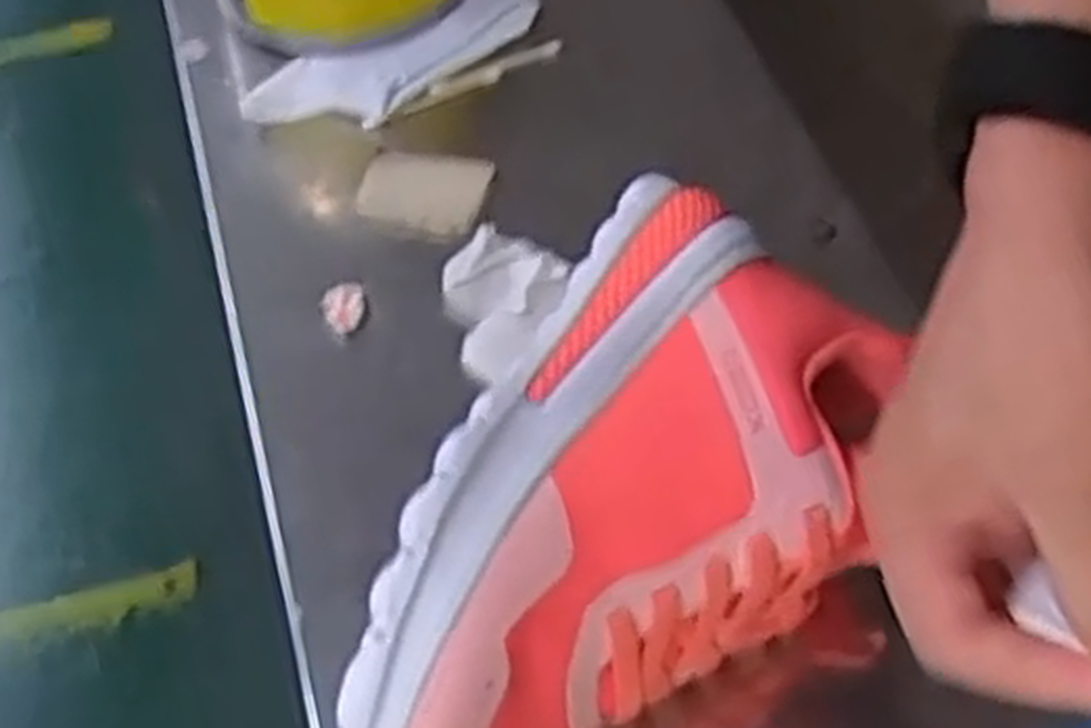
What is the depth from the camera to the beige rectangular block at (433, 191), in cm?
61.3
